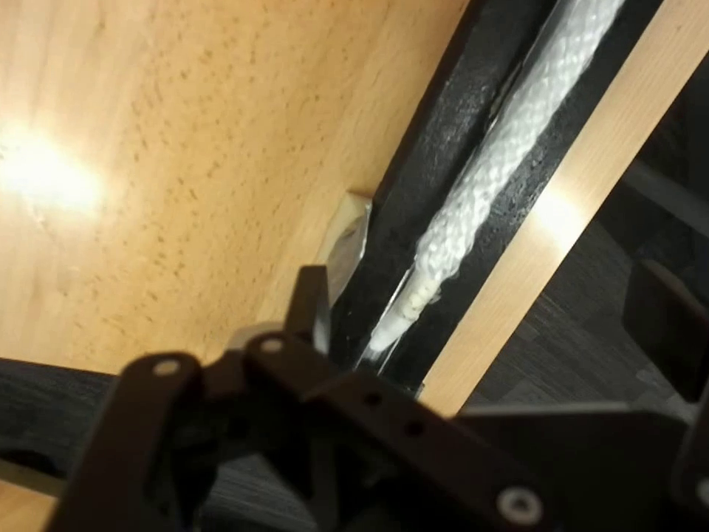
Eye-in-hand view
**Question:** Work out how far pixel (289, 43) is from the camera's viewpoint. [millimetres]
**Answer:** 252

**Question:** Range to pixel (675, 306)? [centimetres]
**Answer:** 12.9

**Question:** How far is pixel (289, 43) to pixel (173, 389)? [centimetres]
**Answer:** 19.8

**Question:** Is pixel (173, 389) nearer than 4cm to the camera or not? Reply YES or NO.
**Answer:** NO.

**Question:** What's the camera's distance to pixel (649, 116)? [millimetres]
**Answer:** 298

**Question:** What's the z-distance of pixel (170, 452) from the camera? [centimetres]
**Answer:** 8.9

